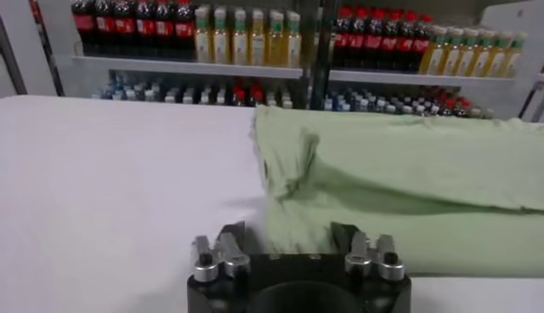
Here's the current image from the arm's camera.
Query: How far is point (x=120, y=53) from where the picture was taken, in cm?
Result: about 107.5 centimetres
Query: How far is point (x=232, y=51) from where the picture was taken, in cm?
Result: about 111.5 centimetres
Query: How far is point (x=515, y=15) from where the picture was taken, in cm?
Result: about 127.0 centimetres
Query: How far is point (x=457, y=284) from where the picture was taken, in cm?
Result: about 20.0 centimetres
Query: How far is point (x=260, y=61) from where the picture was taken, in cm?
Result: about 113.0 centimetres
